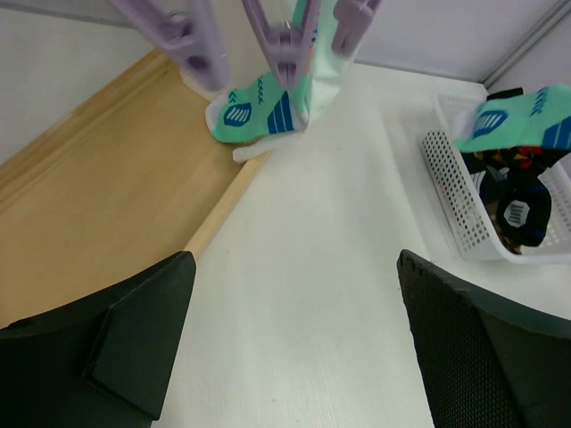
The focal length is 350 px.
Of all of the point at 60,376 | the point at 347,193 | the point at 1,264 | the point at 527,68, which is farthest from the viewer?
the point at 527,68

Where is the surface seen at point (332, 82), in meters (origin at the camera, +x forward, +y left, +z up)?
(0.413, -0.050, 0.157)

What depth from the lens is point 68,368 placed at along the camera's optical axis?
71mm

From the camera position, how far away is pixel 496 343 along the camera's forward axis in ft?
0.242

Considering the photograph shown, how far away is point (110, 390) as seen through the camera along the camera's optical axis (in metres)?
0.086

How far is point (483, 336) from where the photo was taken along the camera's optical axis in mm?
79

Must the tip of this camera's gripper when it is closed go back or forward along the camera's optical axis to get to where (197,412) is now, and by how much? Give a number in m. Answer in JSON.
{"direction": "forward", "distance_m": 0.233}

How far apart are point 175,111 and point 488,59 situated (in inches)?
32.05

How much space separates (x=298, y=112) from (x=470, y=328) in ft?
1.203

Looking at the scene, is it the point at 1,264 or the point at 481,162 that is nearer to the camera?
the point at 1,264

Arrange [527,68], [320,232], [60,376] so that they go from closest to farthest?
[60,376], [320,232], [527,68]

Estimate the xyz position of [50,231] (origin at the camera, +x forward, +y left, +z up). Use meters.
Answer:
(0.412, 0.286, -0.020)

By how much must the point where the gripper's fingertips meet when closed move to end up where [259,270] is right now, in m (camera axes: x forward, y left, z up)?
(0.333, 0.044, -0.058)

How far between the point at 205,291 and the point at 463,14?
789mm

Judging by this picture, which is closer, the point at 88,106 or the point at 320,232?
the point at 88,106

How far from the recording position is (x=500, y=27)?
808 mm

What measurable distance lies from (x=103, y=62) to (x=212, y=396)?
0.524 meters

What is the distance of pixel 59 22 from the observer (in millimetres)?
563

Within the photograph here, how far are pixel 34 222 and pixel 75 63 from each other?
277 millimetres

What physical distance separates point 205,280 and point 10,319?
20.6cm

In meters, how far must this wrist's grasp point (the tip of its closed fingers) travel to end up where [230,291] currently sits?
0.327

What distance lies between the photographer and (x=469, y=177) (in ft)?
1.821

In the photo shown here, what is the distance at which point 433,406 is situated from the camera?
0.362ft

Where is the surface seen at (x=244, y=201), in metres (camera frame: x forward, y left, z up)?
(0.525, 0.068, 0.020)

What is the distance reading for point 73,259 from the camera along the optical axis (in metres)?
0.407

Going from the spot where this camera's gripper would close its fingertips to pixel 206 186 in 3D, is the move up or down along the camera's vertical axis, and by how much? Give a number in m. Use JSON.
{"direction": "up", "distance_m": 0.060}

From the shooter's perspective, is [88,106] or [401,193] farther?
[401,193]
